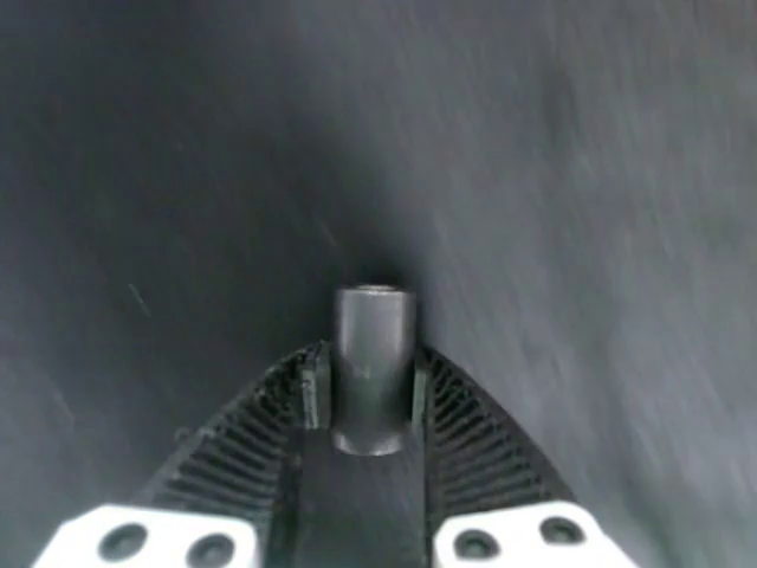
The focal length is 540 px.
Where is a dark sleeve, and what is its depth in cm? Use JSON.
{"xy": [373, 353], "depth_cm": 12.2}
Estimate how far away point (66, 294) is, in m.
0.161
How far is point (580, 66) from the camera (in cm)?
12.9
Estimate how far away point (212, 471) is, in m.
0.090
